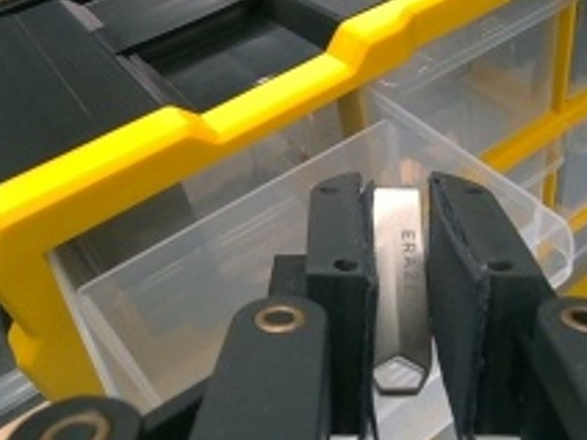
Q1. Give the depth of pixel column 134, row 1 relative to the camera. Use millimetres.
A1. 270 millimetres.

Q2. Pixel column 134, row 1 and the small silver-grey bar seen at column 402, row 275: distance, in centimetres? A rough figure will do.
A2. 23 centimetres.

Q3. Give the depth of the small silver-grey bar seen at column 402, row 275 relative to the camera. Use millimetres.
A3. 93 millimetres.

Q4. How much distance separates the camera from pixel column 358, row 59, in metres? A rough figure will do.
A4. 0.20 metres.

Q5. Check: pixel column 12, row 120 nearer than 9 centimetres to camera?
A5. No.

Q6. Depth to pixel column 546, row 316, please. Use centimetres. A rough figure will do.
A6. 7 centimetres.

